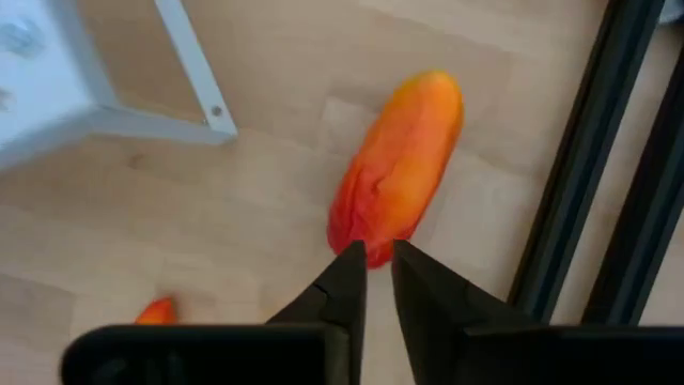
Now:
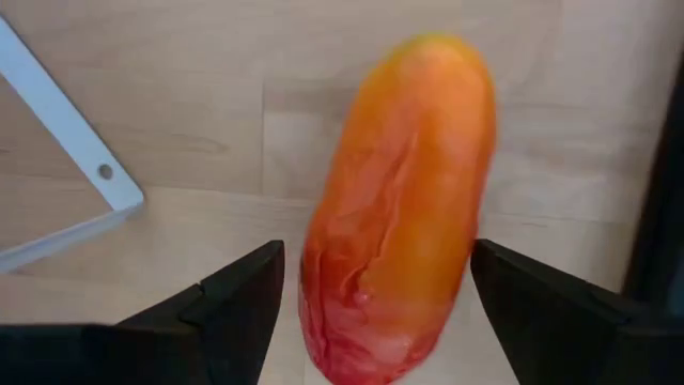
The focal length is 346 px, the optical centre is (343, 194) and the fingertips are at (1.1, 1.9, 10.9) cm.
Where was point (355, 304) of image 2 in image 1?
[376, 199]
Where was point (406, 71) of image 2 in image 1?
[421, 87]
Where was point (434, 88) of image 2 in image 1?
[433, 99]
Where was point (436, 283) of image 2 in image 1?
[420, 196]
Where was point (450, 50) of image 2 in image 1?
[445, 79]
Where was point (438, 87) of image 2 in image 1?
[436, 99]
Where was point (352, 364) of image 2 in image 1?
[364, 232]
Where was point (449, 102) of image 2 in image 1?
[439, 108]
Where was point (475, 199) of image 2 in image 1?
[444, 162]
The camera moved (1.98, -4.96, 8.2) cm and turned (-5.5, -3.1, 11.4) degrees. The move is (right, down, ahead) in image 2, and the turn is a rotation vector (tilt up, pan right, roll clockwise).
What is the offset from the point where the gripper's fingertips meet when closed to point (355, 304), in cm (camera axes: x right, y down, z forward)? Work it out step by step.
Match in image 1: (376, 199)
Lens distortion: small
Corrected for the turn = (376, 199) rotated by (5.5, 3.1, -11.4) degrees = (392, 157)
Disparity in y = 157 − 304 = -147 px
Pixels from centre = 157 − 194 = -37 px
Depth = (focal length × move down − pixels from centre × move ahead) ÷ disparity = (346 × (-4.96) − (-37) × 8.2) ÷ (-147) = (-1716.16 − (-303.4)) ÷ (-147) = -1412.76 ÷ (-147) = 9.6 cm
Right of the camera = (x − centre x) × depth ÷ focal length = (355 − 343) × 9.6 ÷ 346 = 0.3 cm
Down from the camera = (y − centre y) × depth ÷ focal length = (304 − 194) × 9.6 ÷ 346 = 3.1 cm
Offset = (right, down, depth) − fingertips = (0.3, 3.1, 9.6) − (1.1, 1.9, 10.9) = (-0.8, 1.2, -1.3) cm
Between the fingers? yes
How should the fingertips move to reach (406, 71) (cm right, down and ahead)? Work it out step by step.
Match in image 1: (421, 87)
Lens distortion: small
Corrected for the turn = (421, 87) rotated by (5.5, 3.1, -11.4) degrees = (417, 32)
Disparity in y = 32 − 71 = -39 px
Pixels from centre = 32 − 194 = -162 px
Depth = (focal length × move down − pixels from centre × move ahead) ÷ disparity = (346 × (-4.96) − (-162) × 8.2) ÷ (-39) = (-1716.16 − (-1328.4)) ÷ (-39) = -387.76 ÷ (-39) = 9.9 cm
Right of the camera = (x − centre x) × depth ÷ focal length = (406 − 343) × 9.9 ÷ 346 = 1.8 cm
Down from the camera = (y − centre y) × depth ÷ focal length = (71 − 194) × 9.9 ÷ 346 = -3.5 cm
Offset = (right, down, depth) − fingertips = (1.8, -3.5, 9.9) − (1.1, 1.9, 10.9) = (0.7, -5.4, -1.0) cm
Between the fingers? no
